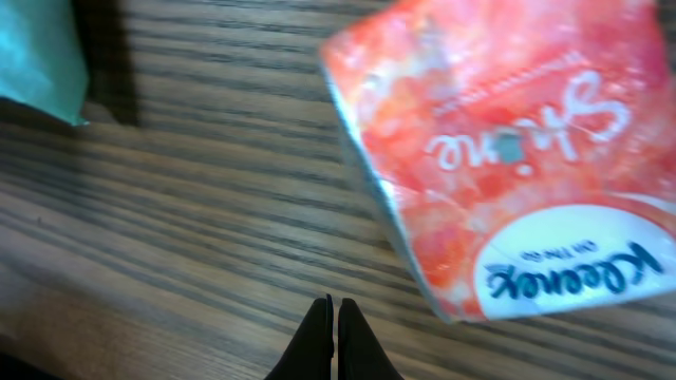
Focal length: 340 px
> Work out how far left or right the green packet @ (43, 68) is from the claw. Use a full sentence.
The lateral offset of the green packet @ (43, 68) from the gripper fingertips is 0.088 meters left.
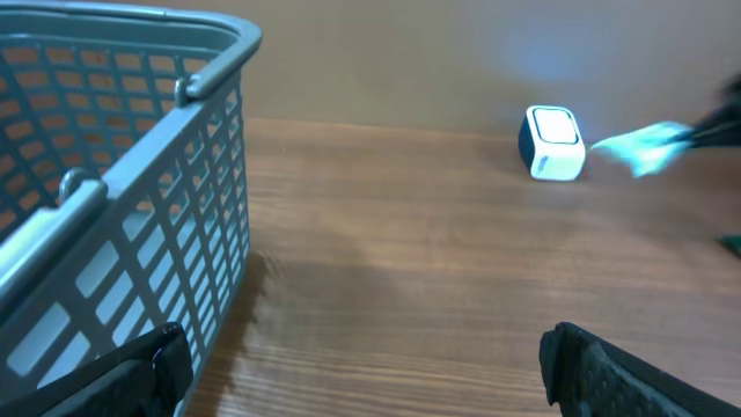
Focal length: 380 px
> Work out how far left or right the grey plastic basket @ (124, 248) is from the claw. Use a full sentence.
The lateral offset of the grey plastic basket @ (124, 248) from the gripper fingertips is 0.129 meters left.
